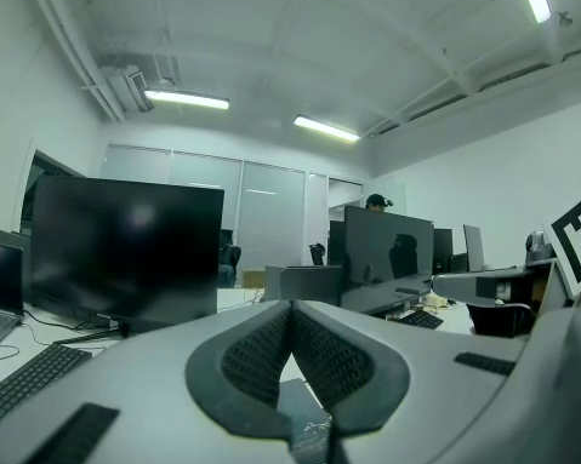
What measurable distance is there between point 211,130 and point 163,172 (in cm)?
116.4

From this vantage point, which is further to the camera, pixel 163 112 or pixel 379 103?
pixel 379 103

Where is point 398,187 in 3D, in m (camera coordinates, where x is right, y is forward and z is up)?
(2.322, 3.537, 0.921)

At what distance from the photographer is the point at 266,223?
10.760 ft

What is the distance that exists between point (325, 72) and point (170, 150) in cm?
294.9

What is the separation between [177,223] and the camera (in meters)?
0.407

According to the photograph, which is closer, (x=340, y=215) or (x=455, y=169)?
(x=455, y=169)

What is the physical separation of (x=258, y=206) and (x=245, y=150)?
108.7cm

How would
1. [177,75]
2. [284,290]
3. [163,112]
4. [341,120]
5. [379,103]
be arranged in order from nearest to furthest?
[284,290]
[177,75]
[163,112]
[379,103]
[341,120]

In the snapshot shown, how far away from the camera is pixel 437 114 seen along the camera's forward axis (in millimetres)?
2587

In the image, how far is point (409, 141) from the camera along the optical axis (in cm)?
325.4

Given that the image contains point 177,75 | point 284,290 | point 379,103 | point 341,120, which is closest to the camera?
point 284,290

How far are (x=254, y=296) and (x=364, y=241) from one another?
759 millimetres

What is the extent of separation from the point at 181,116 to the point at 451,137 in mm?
4959

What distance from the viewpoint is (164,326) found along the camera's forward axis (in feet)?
1.308

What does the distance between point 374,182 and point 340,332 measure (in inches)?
186.03

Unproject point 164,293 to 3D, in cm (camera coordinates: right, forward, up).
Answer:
(-30.8, 39.9, -15.9)

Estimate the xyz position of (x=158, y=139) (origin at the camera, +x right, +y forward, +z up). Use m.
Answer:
(-2.322, 2.554, 1.549)

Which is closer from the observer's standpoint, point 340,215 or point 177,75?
point 177,75

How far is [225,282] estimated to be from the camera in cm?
143.2

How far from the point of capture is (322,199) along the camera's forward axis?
3.746 metres

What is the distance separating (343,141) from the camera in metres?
4.038

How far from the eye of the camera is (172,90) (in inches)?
72.77
